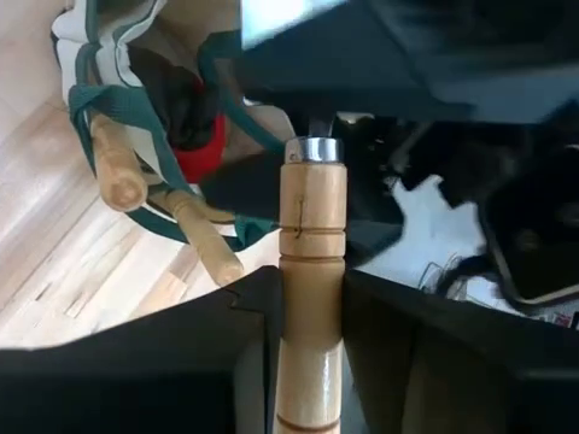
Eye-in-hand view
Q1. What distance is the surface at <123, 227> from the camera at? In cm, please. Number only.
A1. 33.4

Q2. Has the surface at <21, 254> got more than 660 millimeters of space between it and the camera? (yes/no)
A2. no

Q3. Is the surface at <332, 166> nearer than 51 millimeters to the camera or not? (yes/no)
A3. no

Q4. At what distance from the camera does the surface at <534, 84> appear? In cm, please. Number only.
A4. 8.9

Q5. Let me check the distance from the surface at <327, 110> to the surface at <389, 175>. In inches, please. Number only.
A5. 3.2

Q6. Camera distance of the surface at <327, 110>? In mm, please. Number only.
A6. 85

